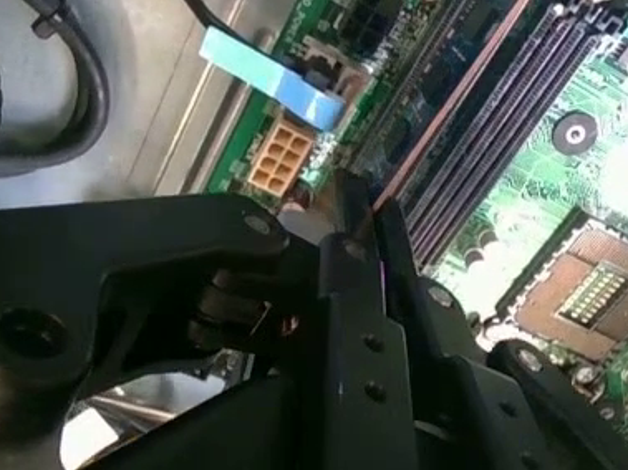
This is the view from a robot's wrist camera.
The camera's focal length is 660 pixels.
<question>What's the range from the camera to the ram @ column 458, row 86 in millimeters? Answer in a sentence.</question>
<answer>The camera is 157 millimetres from the ram @ column 458, row 86.</answer>
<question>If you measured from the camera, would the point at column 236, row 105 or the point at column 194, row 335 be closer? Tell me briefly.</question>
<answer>Going with the point at column 194, row 335.</answer>
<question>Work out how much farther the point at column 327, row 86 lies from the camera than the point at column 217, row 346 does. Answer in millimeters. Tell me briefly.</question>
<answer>Around 43 millimetres deeper.</answer>
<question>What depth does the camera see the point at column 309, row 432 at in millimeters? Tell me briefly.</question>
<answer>About 76 millimetres from the camera.</answer>
